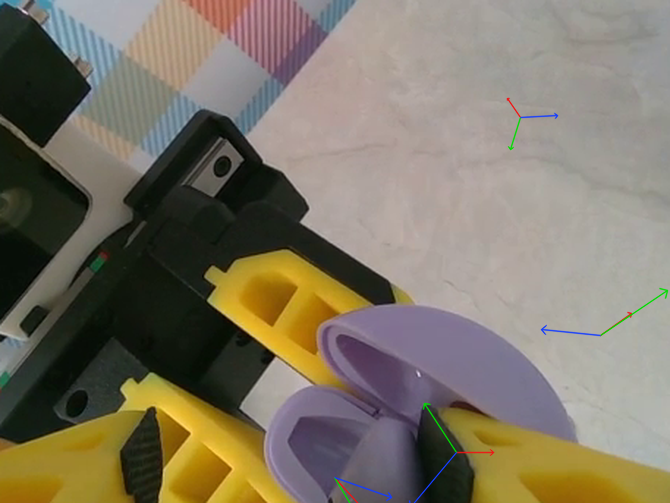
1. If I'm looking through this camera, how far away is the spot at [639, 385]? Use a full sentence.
The depth of the spot at [639, 385] is 36.7 cm.
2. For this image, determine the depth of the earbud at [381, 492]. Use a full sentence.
From the viewpoint of this photo, the earbud at [381, 492] is 8.9 cm away.
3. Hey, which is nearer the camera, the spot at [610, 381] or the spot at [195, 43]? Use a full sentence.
Weighing the spot at [610, 381] against the spot at [195, 43] for camera distance, the nearer is the spot at [610, 381].
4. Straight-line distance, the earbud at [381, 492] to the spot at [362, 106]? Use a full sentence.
The Euclidean distance from the earbud at [381, 492] to the spot at [362, 106] measures 53.9 cm.
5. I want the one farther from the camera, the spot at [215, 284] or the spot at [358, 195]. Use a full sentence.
For the spot at [215, 284] versus the spot at [358, 195], the deeper object is the spot at [358, 195].
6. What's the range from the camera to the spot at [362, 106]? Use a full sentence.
In camera coordinates, the spot at [362, 106] has a depth of 59.5 cm.
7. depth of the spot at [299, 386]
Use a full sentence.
The distance from the camera to the spot at [299, 386] is 51.3 cm.
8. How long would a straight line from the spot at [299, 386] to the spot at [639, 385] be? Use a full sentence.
In the real scene, the spot at [299, 386] and the spot at [639, 385] are separated by 26.2 cm, point to point.
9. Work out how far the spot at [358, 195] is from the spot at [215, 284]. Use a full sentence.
Between the spot at [358, 195] and the spot at [215, 284], the distance is 43.9 cm.
